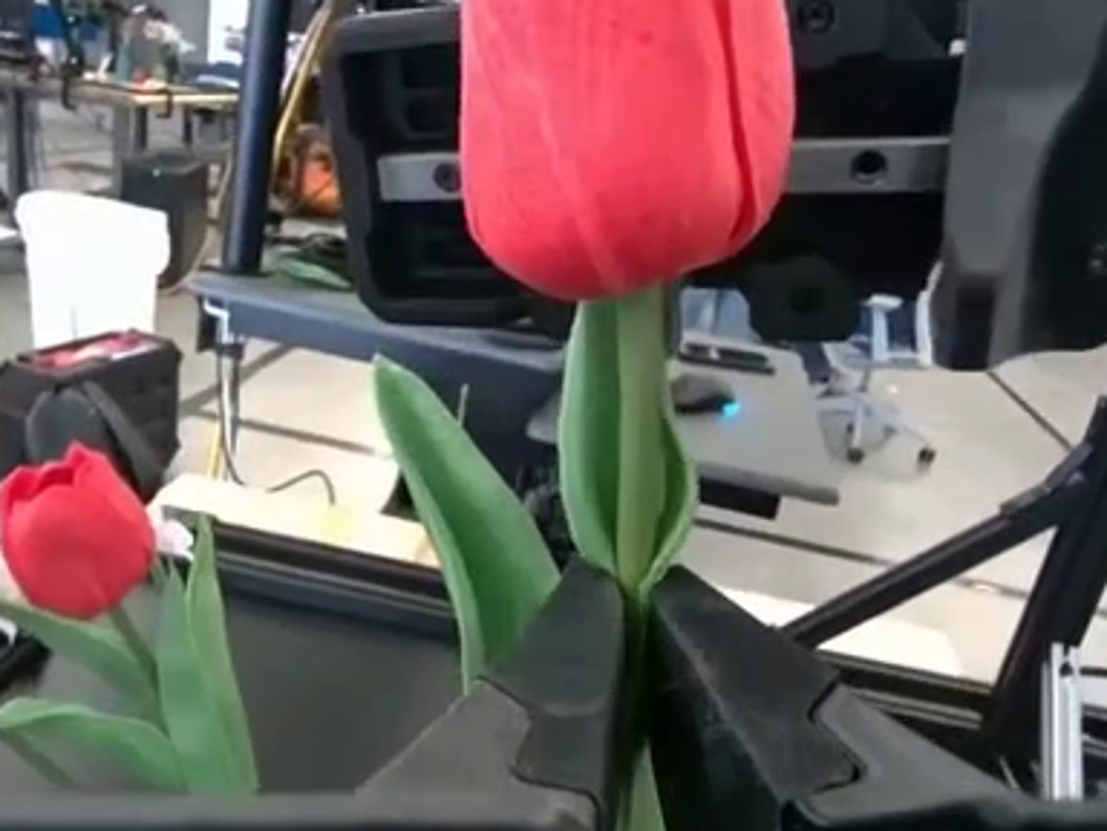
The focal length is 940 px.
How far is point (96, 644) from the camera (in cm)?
25.9
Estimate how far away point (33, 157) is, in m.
4.566
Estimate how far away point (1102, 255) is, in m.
0.149
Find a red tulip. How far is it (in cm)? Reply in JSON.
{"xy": [627, 96], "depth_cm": 8.2}
